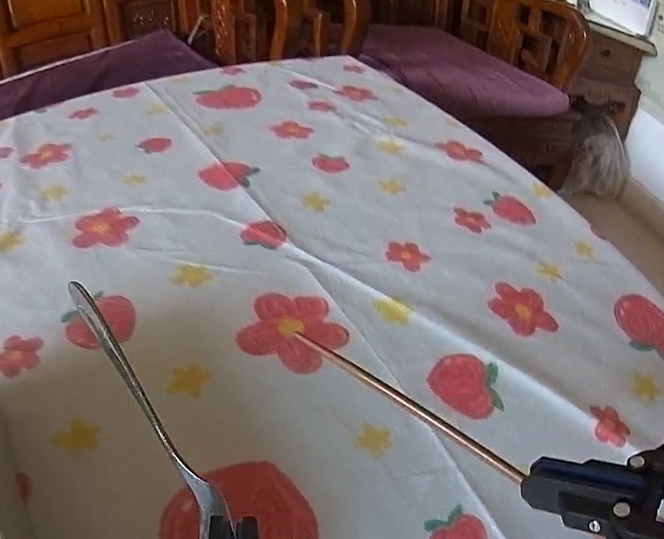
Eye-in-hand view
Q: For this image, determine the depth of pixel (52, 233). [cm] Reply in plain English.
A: The depth of pixel (52, 233) is 38.7 centimeters.
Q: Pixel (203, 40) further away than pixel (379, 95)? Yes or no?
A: Yes
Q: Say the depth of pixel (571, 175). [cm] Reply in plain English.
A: From where the picture was taken, pixel (571, 175) is about 165.7 centimeters away.
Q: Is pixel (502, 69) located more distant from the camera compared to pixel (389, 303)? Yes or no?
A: Yes
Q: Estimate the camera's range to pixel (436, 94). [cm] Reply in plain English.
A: From the viewpoint of this photo, pixel (436, 94) is 97.8 centimeters away.
